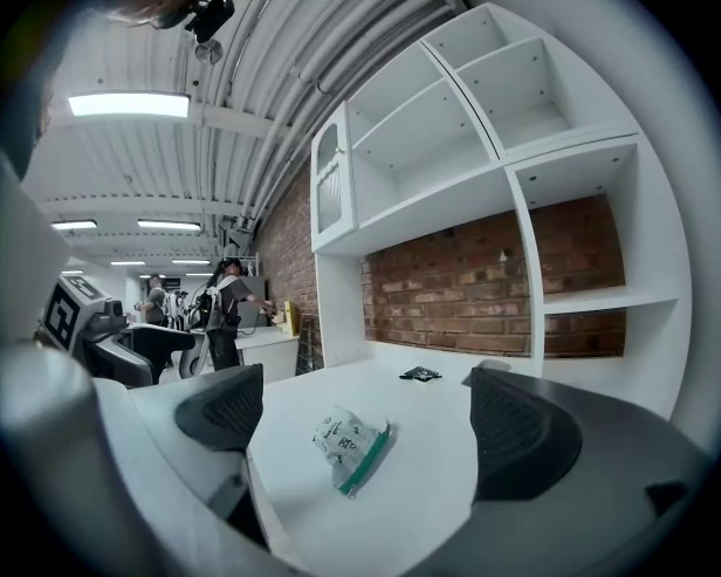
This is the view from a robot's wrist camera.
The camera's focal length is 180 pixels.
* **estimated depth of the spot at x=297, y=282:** 1.686 m.
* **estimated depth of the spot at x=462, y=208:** 0.404 m.
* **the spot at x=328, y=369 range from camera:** 0.713 m.
